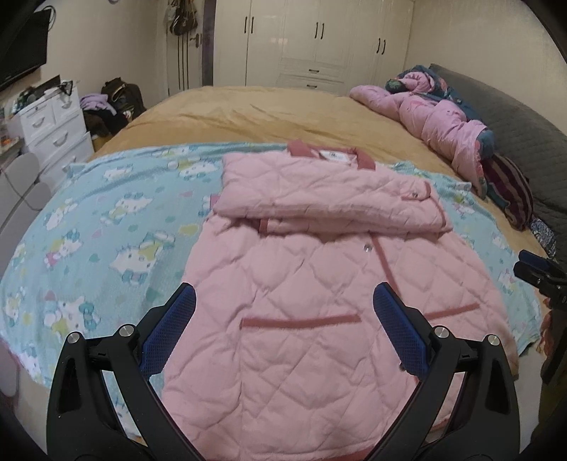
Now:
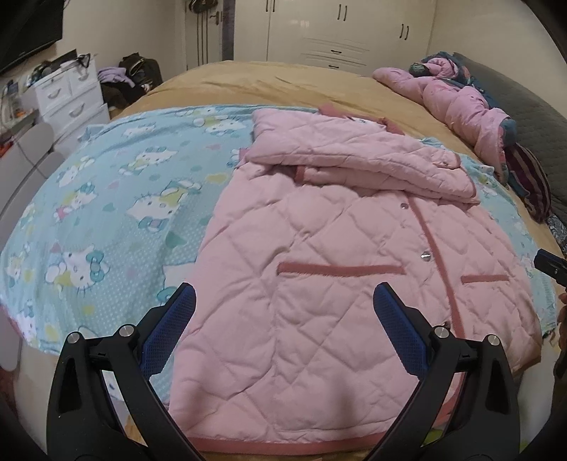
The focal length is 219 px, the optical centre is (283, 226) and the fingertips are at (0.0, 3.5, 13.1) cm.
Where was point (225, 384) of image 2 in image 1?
[203, 417]
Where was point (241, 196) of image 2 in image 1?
[208, 255]
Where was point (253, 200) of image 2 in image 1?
[219, 259]
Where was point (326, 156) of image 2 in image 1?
[287, 209]
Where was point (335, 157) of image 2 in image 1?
[295, 209]
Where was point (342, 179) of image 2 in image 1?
[305, 228]
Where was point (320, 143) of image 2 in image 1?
[283, 192]
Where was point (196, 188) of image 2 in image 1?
[170, 241]
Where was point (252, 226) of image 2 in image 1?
[217, 286]
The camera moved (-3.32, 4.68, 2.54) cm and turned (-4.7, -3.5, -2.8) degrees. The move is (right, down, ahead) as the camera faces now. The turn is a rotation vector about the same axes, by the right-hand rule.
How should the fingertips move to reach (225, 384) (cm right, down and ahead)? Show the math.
In image 1: (203, 417)
Lens distortion: too large to triangulate
Estimated depth ~ 13.8 cm
Right of the camera ~ -4.7 cm
Down from the camera ~ 12.7 cm
From the fingertips = (right, down, depth) - fingertips = (-4.7, 12.7, 13.8) - (0.0, 3.5, 13.1) = (-4.7, 9.2, 0.7) cm
If I closed now, would that point be between the fingertips? no
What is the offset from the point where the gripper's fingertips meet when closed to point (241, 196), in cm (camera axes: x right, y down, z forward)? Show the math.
In image 1: (208, 255)
Lens distortion: small
With the camera's turn undone = (208, 255) rotated by (4.7, 3.5, 2.8) degrees = (222, 233)
Parallax in y = 233 - 196 = 37 px
Pixels from centre = 233 - 226 = 7 px
Depth = (focal length * move down - pixels from centre * move ahead) / parallax = (219 * 4.68 - 7 * 2.54) / 37 = (1024.92 - 17.78) / 37 = 1007.14 / 37 = 27.2 cm
Right of the camera = (x - centre x) * depth / focal length = (241 - 283) * 27.2 / 219 = -5.2 cm
Down from the camera = (y - centre y) * depth / focal length = (196 - 226) * 27.2 / 219 = -3.7 cm
From the fingertips = (right, down, depth) - fingertips = (-5.2, -3.7, 27.2) - (0.0, 3.5, 13.1) = (-5.2, -7.2, 14.1) cm
If I closed now, would that point be between the fingertips? no
